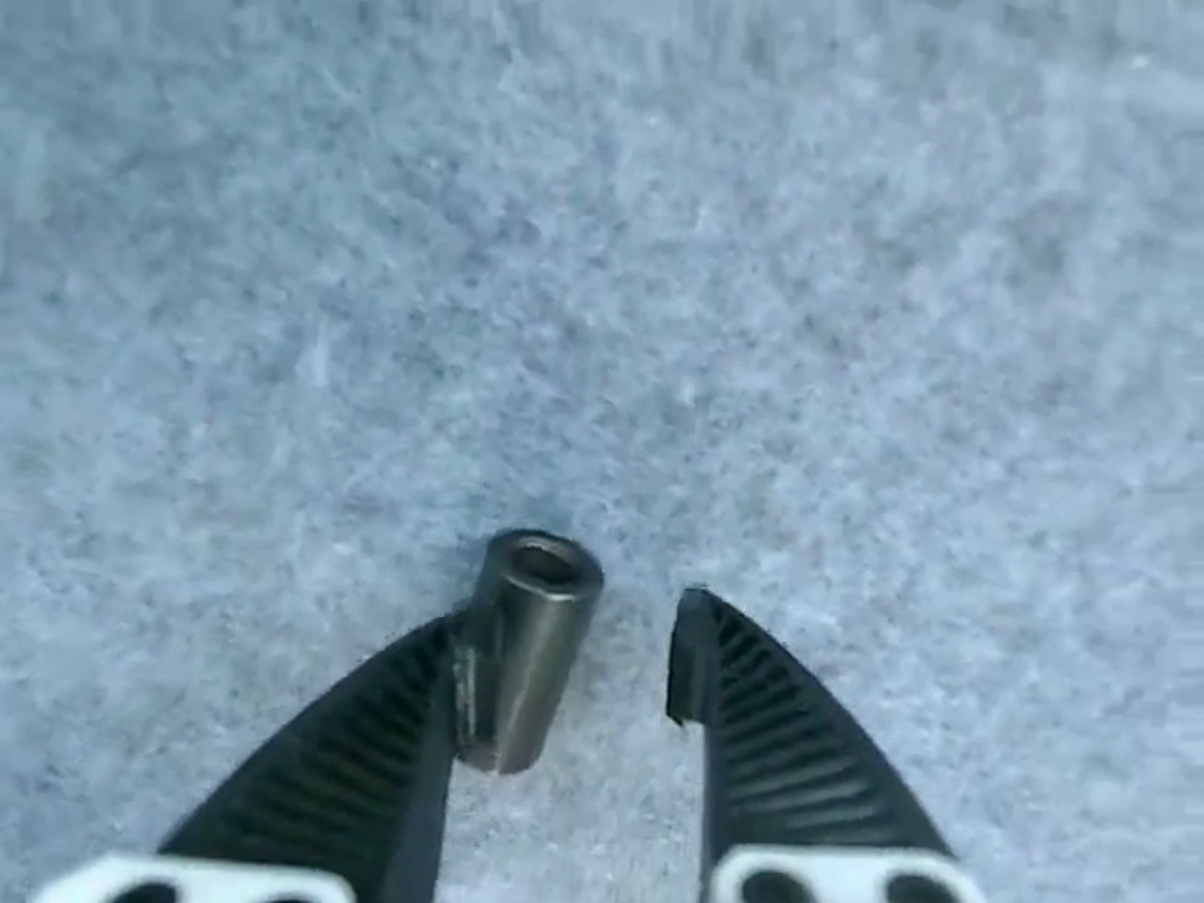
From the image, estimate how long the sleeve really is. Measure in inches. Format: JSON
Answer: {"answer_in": 1.3}
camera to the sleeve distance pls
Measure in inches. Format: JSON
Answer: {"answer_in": 4.5}
